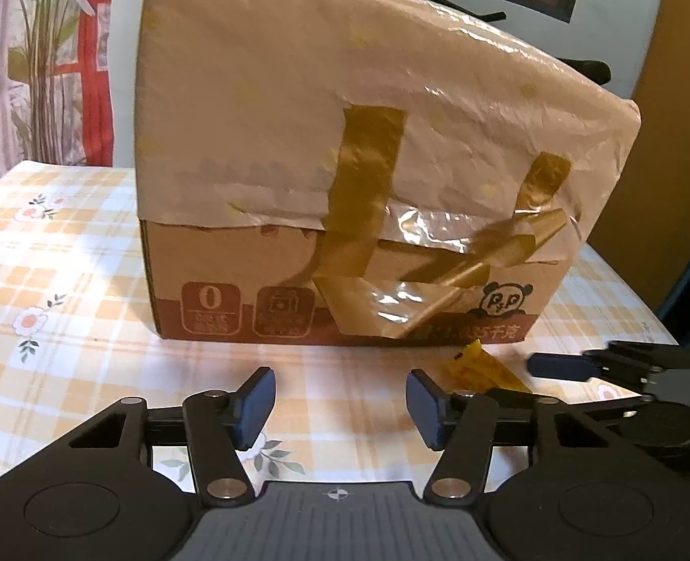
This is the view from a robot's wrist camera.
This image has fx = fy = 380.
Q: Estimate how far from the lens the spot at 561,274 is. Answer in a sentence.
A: The spot at 561,274 appears at a camera distance of 0.256 meters.
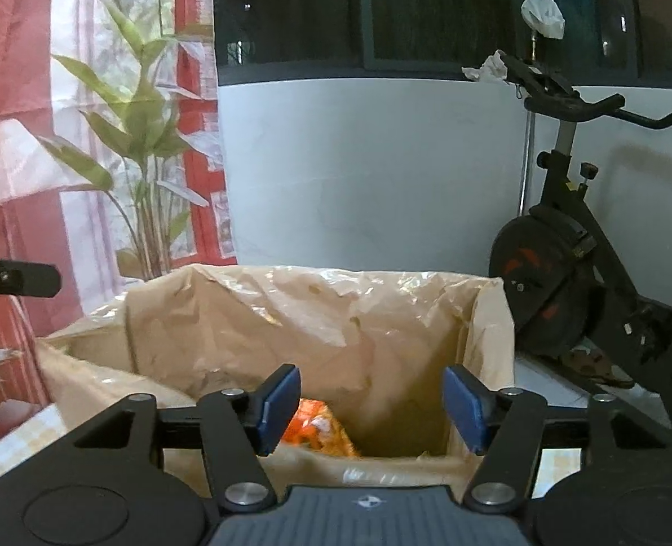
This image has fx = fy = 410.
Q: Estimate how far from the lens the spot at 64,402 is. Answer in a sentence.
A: The spot at 64,402 appears at a camera distance of 0.231 meters.
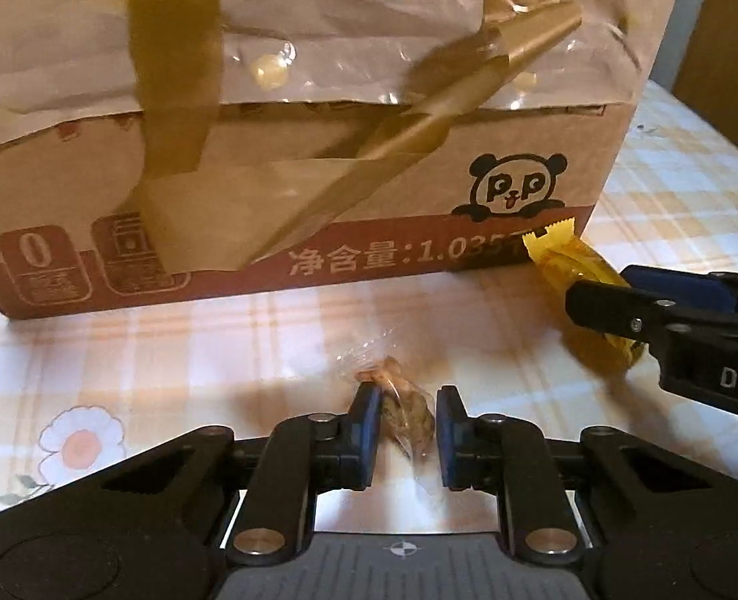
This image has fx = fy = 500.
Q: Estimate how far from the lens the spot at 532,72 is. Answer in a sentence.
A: The spot at 532,72 appears at a camera distance of 0.144 meters.
